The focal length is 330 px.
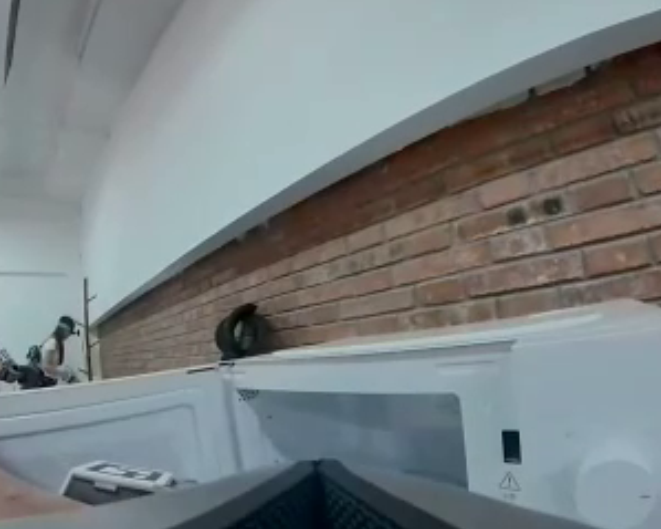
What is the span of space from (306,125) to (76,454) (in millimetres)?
860

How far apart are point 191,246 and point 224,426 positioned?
1107 mm

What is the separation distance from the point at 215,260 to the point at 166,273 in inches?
15.54

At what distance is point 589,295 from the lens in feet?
1.704

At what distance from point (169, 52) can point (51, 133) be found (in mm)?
1972

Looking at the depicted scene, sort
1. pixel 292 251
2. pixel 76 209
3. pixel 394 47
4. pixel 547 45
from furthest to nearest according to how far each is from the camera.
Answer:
1. pixel 76 209
2. pixel 292 251
3. pixel 394 47
4. pixel 547 45

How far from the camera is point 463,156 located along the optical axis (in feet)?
2.311

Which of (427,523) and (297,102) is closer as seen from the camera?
(427,523)

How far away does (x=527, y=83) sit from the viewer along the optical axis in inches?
21.96

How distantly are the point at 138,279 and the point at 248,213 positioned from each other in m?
1.250

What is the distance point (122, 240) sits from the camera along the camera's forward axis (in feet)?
7.098

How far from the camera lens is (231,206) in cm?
112.1

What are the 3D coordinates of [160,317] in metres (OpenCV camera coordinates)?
(-1.077, 0.321, 1.949)

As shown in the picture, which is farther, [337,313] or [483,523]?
[337,313]

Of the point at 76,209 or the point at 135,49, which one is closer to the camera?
the point at 135,49

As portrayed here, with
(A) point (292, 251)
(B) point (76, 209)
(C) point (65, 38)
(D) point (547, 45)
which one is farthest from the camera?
(B) point (76, 209)

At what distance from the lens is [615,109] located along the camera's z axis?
49.4cm

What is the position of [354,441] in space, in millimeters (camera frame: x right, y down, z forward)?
(43, 307, 530)

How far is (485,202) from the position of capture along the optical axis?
2.194 ft

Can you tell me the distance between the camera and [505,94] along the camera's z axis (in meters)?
0.592

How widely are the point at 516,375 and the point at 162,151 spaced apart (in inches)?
75.41

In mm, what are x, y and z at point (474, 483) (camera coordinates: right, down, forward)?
(99, 147, 188)

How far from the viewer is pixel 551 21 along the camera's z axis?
0.464 meters
